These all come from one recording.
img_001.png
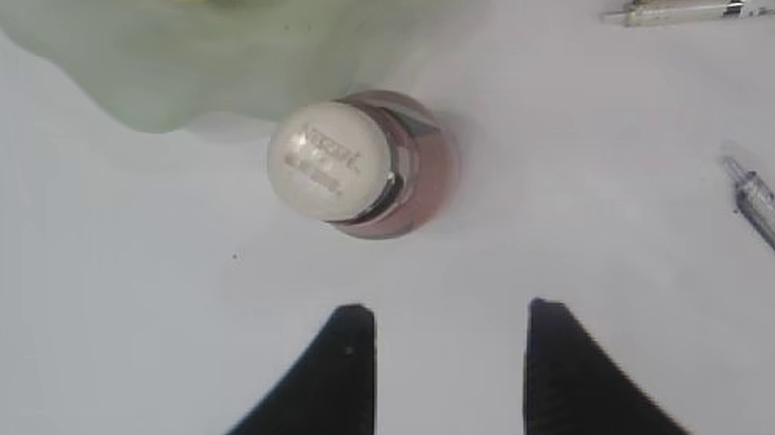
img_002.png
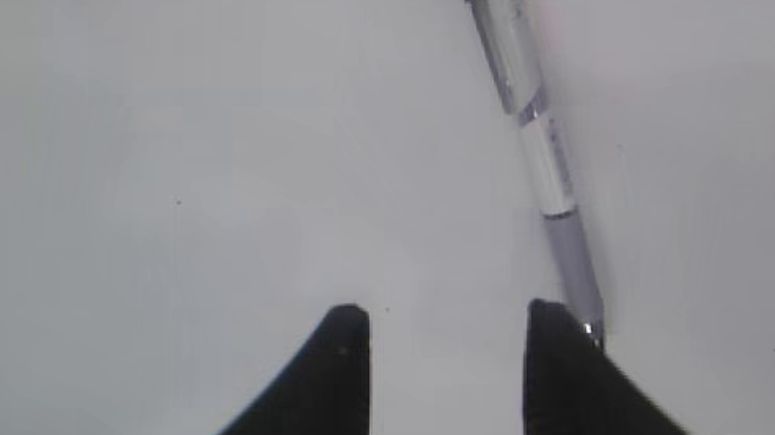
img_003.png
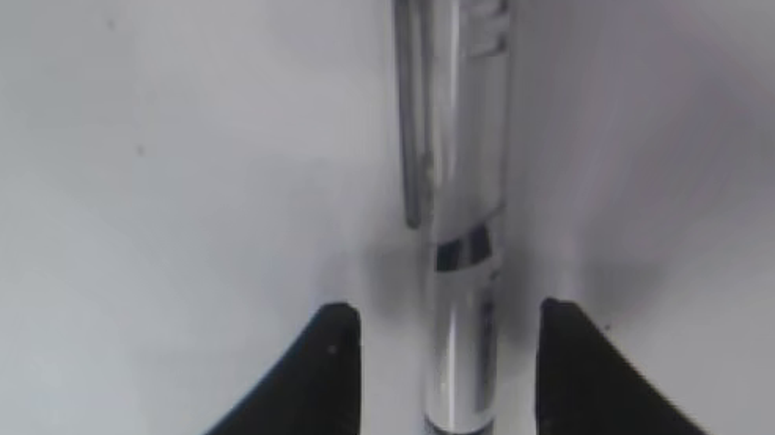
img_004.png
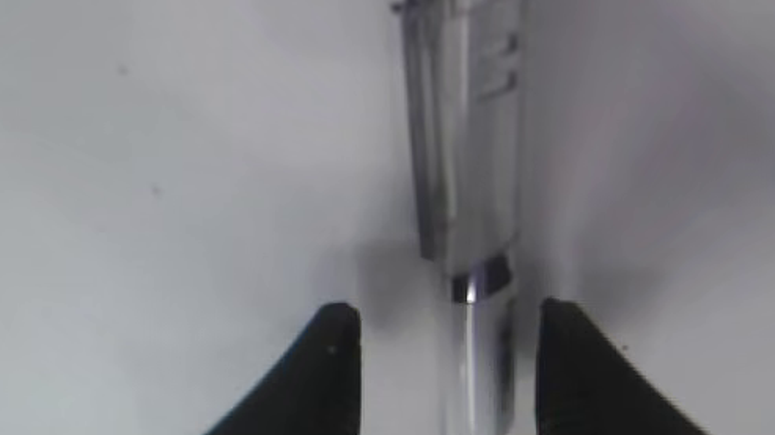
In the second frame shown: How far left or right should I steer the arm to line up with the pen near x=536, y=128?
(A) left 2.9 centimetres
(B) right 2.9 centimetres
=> B
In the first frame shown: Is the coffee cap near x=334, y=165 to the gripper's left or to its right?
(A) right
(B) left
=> B
